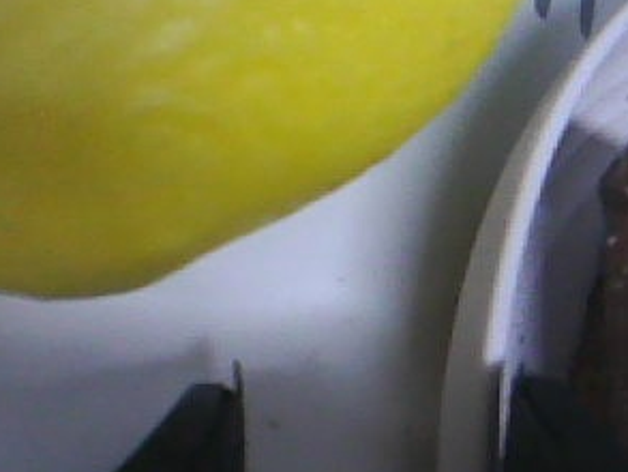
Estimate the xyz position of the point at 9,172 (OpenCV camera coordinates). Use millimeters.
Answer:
(-25, -5, 88)

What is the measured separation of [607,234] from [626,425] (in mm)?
26

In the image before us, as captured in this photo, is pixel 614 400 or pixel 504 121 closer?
pixel 614 400

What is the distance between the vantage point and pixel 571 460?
9.6 cm

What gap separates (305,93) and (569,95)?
72mm

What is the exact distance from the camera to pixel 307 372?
148 mm

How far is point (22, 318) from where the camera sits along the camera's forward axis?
4.97 inches

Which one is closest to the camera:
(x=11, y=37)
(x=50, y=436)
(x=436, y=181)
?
(x=11, y=37)

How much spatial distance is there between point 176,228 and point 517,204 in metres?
0.061

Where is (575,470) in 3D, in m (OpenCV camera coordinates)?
(0.023, 0.021, 0.094)

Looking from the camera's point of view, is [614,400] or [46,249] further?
[614,400]

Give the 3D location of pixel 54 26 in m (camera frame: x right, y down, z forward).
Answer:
(-0.020, -0.016, 0.082)

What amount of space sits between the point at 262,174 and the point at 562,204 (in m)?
0.093

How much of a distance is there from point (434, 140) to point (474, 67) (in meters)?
0.063

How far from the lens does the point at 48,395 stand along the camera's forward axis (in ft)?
0.414

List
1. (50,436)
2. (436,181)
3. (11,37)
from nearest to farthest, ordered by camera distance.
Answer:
(11,37)
(50,436)
(436,181)

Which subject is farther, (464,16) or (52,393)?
(52,393)

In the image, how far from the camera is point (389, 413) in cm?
15.5

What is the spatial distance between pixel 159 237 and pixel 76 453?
0.043 metres

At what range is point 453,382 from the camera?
13.8cm

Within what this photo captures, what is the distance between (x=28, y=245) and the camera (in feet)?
0.307

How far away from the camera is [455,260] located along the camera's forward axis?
0.169 metres

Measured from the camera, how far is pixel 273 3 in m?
0.085
